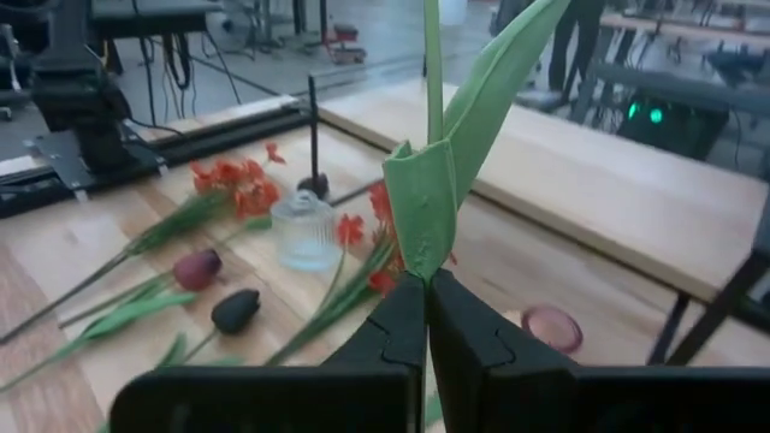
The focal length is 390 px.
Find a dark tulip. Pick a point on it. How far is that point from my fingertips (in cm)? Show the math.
Where the fingertips would meet: pixel (424, 284), depth ≈ 10.9 cm
Dark tulip: pixel (236, 308), depth ≈ 35.0 cm
Ahead = object depth - fingertip depth = 35.0 - 10.9 = 24.1 cm
Right of the fingertips ≈ -14.5 cm
Down from the fingertips ≈ 6.3 cm
Total distance = sqrt(ahead^2 + right^2 + down^2) = sqrt(24.1^2 + (-14.5)^2 + 6.3^2) = 28.8 cm
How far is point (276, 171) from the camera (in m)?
0.610
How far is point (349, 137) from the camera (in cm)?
72.7
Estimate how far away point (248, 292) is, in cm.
36.5
